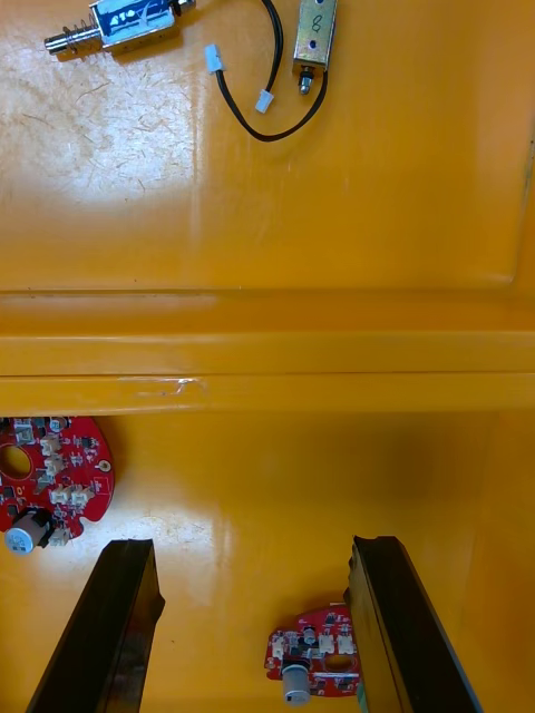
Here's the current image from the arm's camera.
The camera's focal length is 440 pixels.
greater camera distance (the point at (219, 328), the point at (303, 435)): The point at (303, 435)
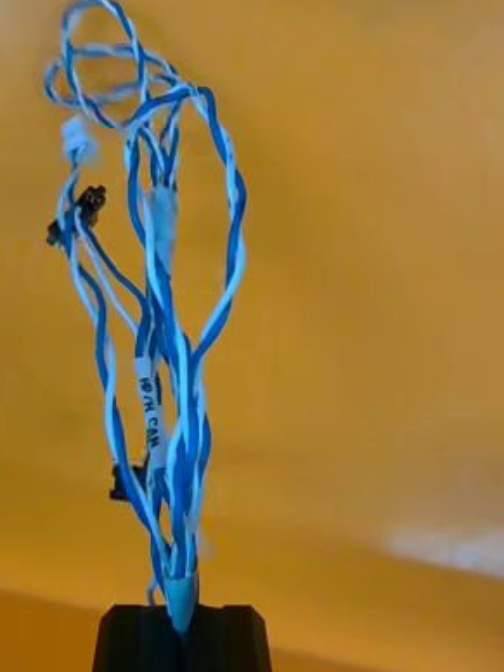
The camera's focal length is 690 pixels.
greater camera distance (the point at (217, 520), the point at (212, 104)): The point at (217, 520)
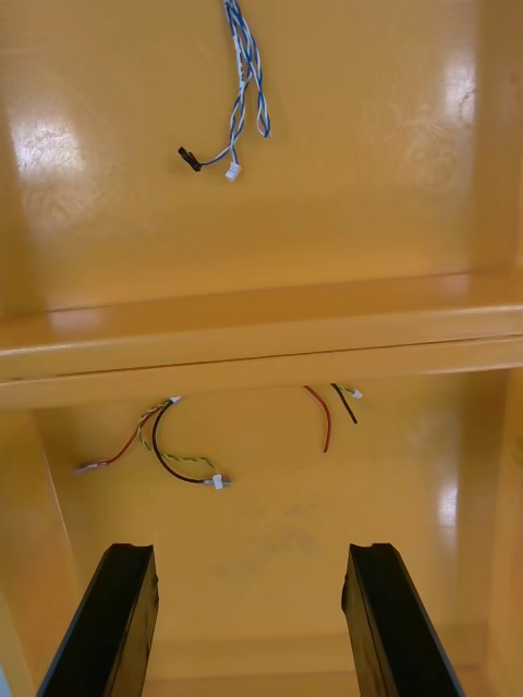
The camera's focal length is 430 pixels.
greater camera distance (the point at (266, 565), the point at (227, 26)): The point at (266, 565)
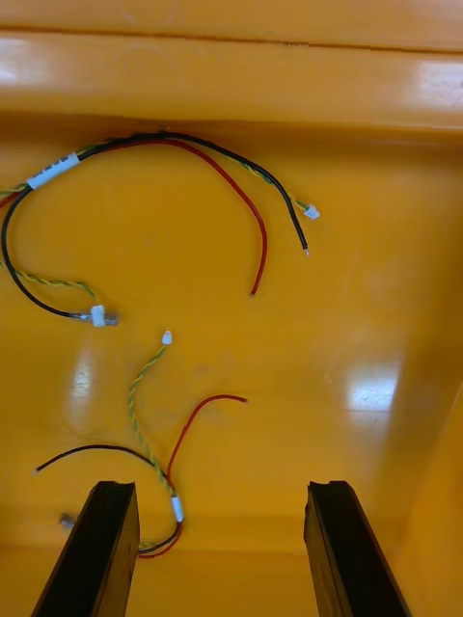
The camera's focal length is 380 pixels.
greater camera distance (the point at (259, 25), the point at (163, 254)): The point at (163, 254)
